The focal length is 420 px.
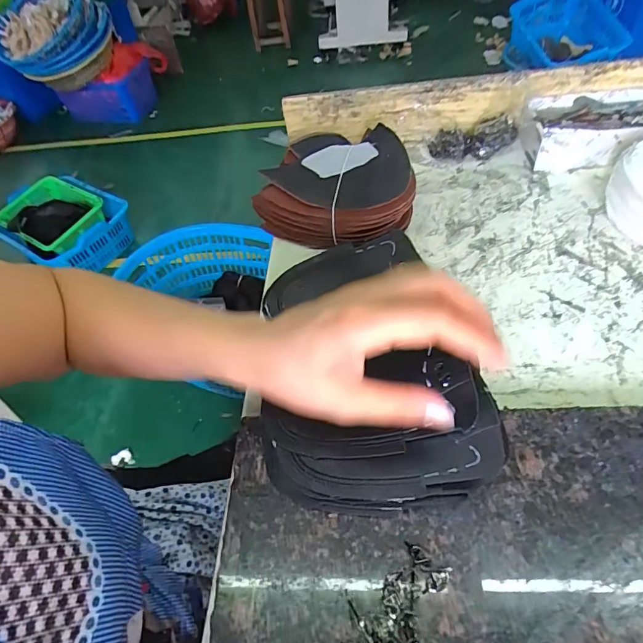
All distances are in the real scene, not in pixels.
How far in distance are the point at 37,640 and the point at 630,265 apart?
57.9 centimetres

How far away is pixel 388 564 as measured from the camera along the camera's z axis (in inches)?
11.59

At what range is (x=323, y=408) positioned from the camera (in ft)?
0.802

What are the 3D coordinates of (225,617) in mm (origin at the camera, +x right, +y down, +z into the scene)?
(-65, 201, 287)

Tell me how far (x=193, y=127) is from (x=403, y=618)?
270.5 cm

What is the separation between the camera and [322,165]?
52.4 centimetres

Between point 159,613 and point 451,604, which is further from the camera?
point 159,613

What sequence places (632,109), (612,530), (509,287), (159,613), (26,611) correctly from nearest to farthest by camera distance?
(26,611) → (612,530) → (159,613) → (509,287) → (632,109)

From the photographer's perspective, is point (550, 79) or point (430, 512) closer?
point (430, 512)

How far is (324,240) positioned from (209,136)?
233.5 centimetres

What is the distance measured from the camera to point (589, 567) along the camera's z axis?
0.281m

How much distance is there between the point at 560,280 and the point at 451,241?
0.417ft

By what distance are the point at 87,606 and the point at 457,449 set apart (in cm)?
23.9

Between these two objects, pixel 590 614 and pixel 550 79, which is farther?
pixel 550 79

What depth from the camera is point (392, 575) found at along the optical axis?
0.289 meters

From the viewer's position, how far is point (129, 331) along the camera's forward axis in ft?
1.007

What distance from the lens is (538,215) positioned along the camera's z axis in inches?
20.80

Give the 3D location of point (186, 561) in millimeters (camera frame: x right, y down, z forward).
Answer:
(-126, 224, 395)

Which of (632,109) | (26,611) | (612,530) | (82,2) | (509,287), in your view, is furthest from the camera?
(82,2)

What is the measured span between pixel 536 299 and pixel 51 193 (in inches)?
83.09

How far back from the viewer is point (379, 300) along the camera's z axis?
23.0 cm

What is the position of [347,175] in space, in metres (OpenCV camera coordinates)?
(0.031, -0.179, 0.518)

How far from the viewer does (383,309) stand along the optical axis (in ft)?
0.735
